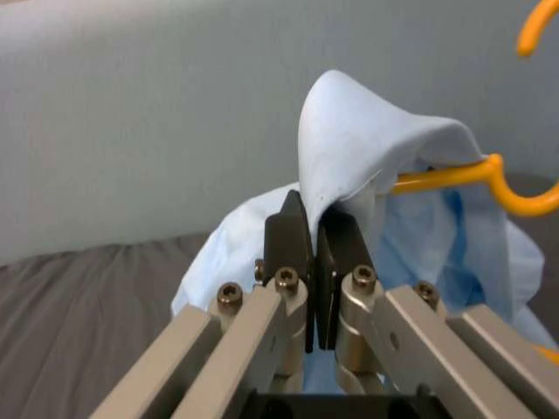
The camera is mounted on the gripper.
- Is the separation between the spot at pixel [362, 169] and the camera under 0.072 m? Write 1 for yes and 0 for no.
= 0
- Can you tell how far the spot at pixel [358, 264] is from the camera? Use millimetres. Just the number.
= 99
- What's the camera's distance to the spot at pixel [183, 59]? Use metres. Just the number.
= 0.490
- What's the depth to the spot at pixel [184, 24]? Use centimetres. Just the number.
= 46.5
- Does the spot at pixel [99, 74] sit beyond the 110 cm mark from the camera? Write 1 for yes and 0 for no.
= 0
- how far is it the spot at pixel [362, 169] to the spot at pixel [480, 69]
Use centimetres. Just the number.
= 56.9
